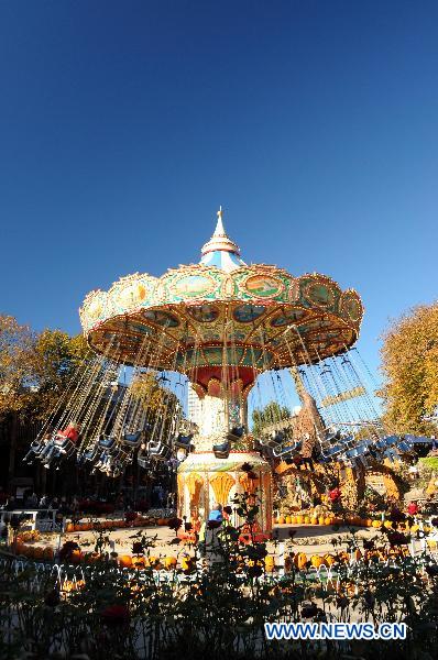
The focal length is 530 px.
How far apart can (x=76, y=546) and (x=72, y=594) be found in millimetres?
402

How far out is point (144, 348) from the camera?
57.4 ft

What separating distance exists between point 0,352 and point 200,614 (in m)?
24.4

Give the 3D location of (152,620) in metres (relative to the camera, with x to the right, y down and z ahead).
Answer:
(-0.46, 2.01, 3.64)

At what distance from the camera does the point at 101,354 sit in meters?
18.3

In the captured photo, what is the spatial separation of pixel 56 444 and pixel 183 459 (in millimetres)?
3593

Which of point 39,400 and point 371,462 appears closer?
point 371,462

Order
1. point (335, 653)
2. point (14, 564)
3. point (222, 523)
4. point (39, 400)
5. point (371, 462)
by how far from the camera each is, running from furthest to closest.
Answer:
point (39, 400) > point (371, 462) > point (14, 564) > point (222, 523) > point (335, 653)

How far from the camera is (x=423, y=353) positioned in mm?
27266

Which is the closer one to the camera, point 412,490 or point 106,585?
point 106,585

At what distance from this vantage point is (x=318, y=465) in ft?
77.7

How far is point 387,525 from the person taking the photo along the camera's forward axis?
627 centimetres

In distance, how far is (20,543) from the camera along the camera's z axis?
12.2m

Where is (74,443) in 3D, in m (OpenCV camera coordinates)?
(-4.18, 3.29, 15.26)

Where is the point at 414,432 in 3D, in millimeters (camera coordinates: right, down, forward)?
(10577, 5572, 28625)

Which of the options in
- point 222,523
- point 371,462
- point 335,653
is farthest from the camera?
point 371,462

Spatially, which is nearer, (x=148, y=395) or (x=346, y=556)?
(x=346, y=556)

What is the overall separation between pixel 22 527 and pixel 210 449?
8.14 m

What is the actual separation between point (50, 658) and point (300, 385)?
2396cm

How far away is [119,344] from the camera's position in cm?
1714

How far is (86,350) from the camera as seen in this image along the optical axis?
30.2 m

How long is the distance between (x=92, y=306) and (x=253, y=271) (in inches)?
189

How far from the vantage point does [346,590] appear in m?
6.15
